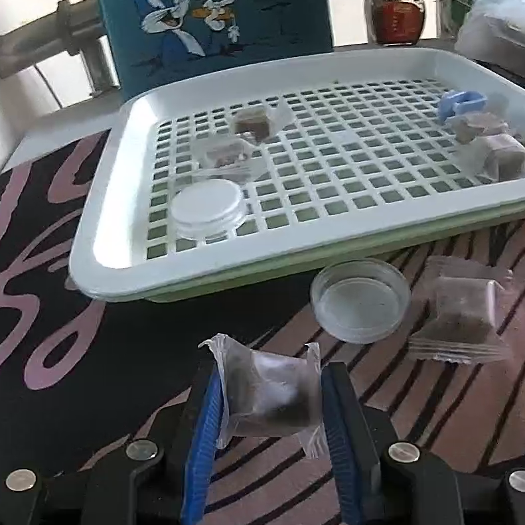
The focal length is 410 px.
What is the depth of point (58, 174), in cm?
31.2
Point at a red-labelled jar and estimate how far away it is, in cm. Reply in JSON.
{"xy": [393, 4], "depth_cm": 44.5}
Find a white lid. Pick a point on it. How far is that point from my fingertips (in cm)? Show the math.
Where the fingertips would meet: at (267, 374), depth ≈ 13.1 cm
White lid: at (205, 210), depth ≈ 20.1 cm
Forward = object depth - fingertip depth = 20.1 - 13.1 = 7.0 cm
Right of the fingertips ≈ -3.1 cm
Down from the fingertips ≈ -6.3 cm
Total distance = √(forward² + right² + down²) = √(7.0² + (-3.1)² + (-6.3)²) = 9.9 cm
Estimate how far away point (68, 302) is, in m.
0.199
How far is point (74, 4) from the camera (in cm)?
39.8
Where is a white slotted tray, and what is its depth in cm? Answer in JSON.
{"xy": [364, 162], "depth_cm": 23.7}
